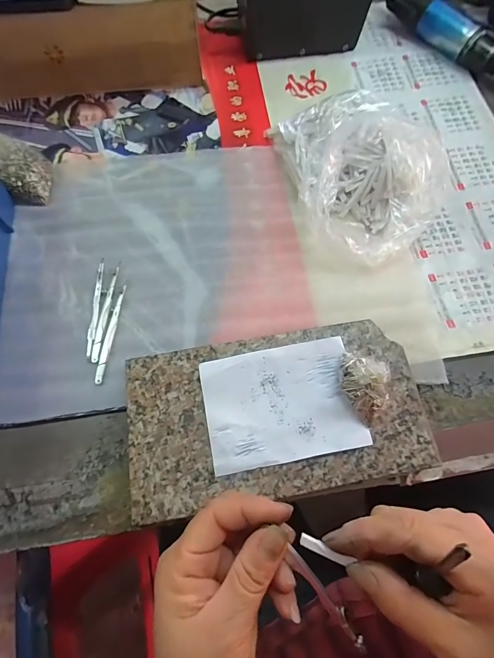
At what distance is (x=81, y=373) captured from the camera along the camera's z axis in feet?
1.098

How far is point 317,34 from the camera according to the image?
469mm

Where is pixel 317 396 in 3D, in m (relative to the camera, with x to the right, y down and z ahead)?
(0.059, 0.057, 0.296)

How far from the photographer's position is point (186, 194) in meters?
0.409

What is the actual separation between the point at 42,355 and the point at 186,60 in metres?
0.394

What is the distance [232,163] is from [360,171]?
0.150m

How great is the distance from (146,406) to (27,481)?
12.7cm

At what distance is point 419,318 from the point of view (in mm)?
350

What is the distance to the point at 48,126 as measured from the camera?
44.9 cm

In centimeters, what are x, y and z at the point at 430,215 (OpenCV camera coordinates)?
(18.5, -11.5, 35.6)

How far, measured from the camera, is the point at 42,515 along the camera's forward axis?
29.9 centimetres

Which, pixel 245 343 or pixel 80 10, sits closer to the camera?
pixel 245 343

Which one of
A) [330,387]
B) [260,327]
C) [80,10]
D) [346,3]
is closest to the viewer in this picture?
[330,387]

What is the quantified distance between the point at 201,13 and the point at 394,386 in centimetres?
57.2

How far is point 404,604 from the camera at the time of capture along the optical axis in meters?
0.179

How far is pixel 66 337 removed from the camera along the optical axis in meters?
0.349

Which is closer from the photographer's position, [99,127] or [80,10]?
[80,10]

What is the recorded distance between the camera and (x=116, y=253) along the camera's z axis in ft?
1.252

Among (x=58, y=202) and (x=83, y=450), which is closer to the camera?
(x=83, y=450)

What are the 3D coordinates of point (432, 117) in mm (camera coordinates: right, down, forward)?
(236, -270, 451)

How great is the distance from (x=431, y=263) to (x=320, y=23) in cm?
35.2

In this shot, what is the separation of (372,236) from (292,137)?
0.140 meters

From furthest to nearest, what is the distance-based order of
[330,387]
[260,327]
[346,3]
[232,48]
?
1. [232,48]
2. [346,3]
3. [260,327]
4. [330,387]
